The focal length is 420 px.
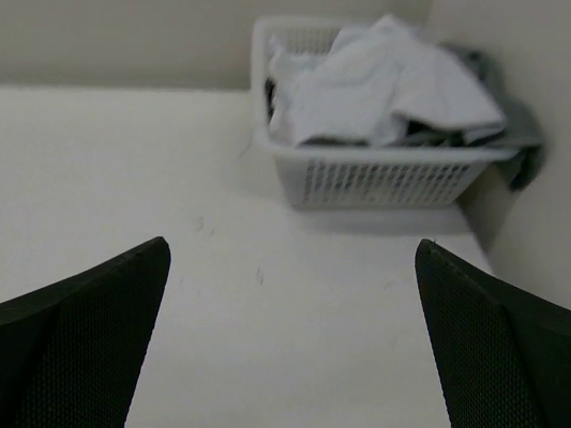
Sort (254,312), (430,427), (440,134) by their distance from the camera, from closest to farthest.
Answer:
1. (430,427)
2. (254,312)
3. (440,134)

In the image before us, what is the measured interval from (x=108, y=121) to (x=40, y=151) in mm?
94

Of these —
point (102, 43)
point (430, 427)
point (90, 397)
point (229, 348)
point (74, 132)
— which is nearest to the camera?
point (90, 397)

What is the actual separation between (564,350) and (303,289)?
0.330m

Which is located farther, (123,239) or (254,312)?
(123,239)

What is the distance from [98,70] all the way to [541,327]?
2.320 ft

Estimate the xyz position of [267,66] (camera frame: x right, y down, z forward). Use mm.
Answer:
(-23, -185, 520)

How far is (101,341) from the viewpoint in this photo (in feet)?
0.354

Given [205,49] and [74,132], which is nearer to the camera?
[74,132]

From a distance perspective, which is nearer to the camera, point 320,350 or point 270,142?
point 320,350

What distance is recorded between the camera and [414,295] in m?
0.388

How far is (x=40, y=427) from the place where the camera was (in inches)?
3.36

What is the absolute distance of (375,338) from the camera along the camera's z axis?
0.355 metres

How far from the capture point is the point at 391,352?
13.65 inches

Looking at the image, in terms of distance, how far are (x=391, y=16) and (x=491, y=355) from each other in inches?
24.32

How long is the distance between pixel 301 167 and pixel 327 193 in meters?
0.055

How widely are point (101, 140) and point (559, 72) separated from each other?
510mm

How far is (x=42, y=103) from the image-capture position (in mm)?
593

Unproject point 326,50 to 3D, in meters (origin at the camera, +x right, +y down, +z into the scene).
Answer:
(0.062, -0.249, 0.627)

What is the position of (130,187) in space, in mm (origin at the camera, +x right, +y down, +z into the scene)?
(-173, -30, 476)

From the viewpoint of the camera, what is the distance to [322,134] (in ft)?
1.301

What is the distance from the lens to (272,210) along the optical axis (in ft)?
1.515

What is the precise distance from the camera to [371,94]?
0.463m
